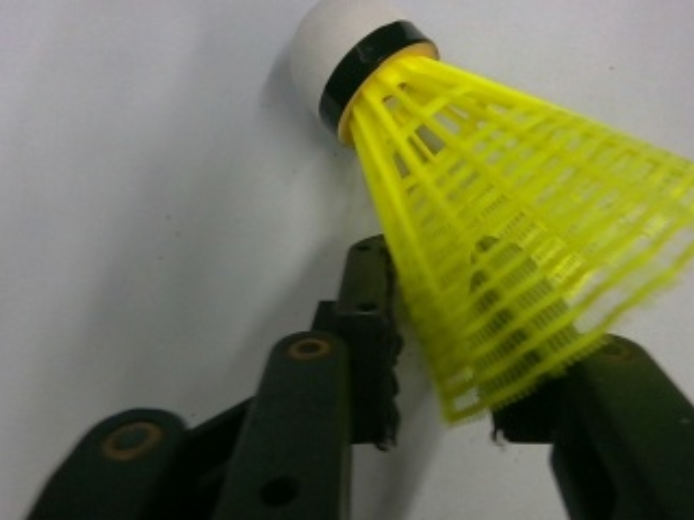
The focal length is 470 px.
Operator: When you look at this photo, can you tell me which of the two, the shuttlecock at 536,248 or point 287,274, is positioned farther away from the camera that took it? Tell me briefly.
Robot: Point 287,274.
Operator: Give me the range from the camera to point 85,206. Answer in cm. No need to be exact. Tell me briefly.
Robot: Around 11 cm.
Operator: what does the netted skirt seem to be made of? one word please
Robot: plastic
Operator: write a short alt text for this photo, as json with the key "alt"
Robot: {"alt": "a yellow shuttlecock between the black jaws of a gripper, over a pale surface"}
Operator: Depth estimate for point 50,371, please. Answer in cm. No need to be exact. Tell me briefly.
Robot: Roughly 11 cm.
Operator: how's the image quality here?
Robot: a bit soft and grainy
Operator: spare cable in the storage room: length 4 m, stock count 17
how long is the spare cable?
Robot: the spare cable is 4 m long.
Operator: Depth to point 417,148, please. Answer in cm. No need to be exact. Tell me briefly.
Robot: 7 cm or so.
